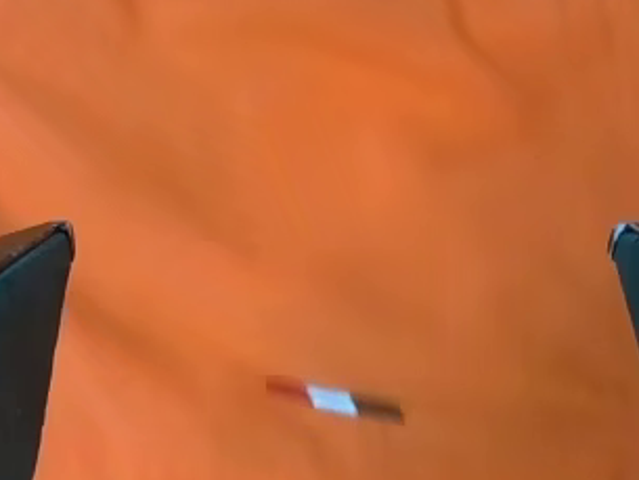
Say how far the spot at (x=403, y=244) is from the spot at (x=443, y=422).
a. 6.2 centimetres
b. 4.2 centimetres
b
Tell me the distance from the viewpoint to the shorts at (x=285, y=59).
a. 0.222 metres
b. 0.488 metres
a
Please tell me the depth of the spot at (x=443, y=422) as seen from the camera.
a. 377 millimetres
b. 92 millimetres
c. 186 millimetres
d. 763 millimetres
c
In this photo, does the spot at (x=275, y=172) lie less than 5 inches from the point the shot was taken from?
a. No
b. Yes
a
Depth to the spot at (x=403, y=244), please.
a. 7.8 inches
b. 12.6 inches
a
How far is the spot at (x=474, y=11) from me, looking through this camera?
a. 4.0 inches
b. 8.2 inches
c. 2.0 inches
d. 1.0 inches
b
